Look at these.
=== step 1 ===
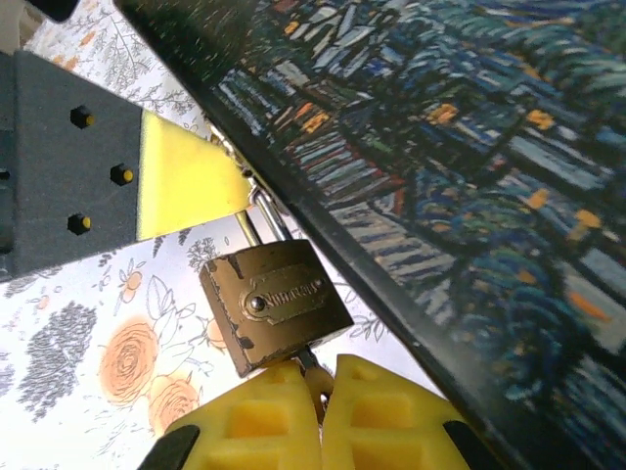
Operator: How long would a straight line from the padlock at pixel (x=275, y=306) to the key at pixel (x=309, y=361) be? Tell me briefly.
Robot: Around 1.5 centimeters.
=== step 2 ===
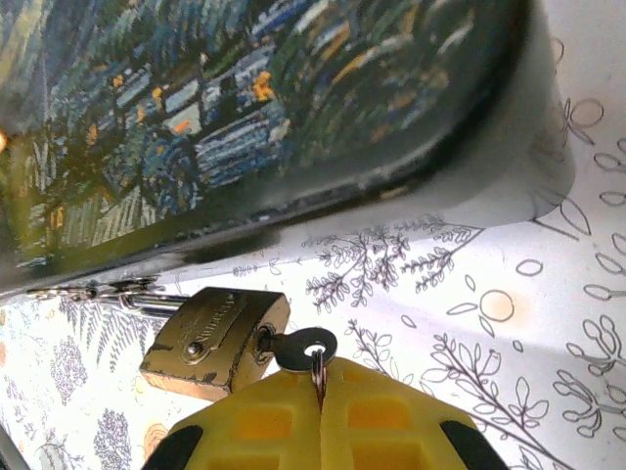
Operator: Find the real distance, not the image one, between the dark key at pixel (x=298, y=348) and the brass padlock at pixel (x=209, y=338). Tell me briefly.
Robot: Approximately 2.0 centimeters.
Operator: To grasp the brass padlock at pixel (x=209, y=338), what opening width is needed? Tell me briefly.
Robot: It's about 2.6 centimeters across.
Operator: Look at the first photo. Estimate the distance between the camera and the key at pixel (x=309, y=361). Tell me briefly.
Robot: Looks like 8.6 centimeters.
